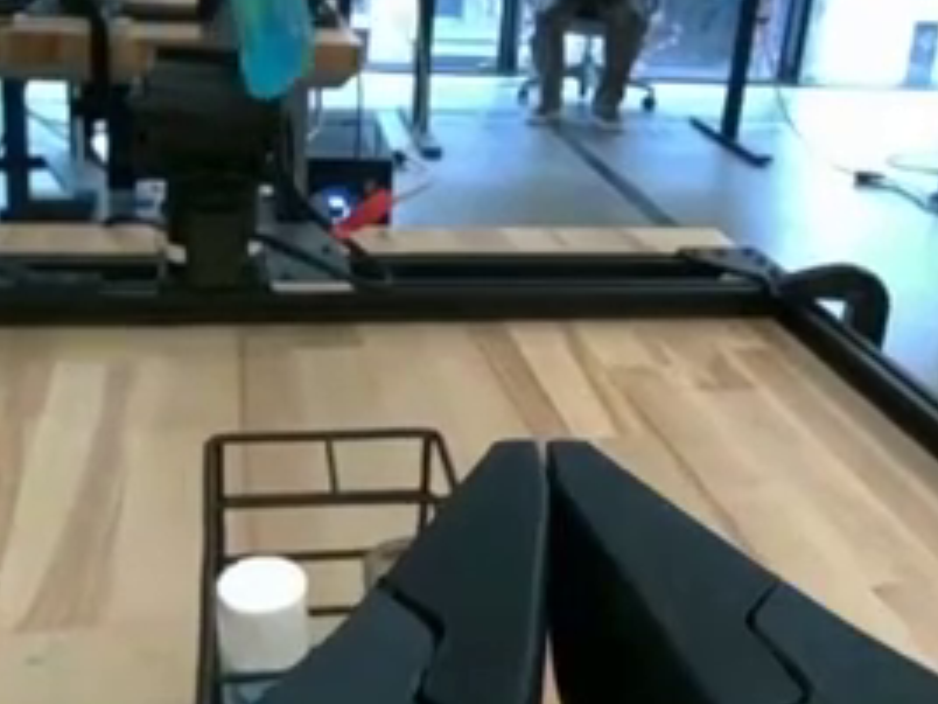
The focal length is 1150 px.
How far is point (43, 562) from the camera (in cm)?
45.3
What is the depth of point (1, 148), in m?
2.84
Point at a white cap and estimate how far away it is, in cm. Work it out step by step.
Position in the image: (264, 583)
Endpoints: (264, 558), (264, 670)
Size in the image = 670 − 558 = 112 px
Physical size ≈ 2.7 cm
Depth = focal length × physical size / size in the image = 1150 × 2.7 / 112 = 27.7 cm
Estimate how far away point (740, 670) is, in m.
0.06
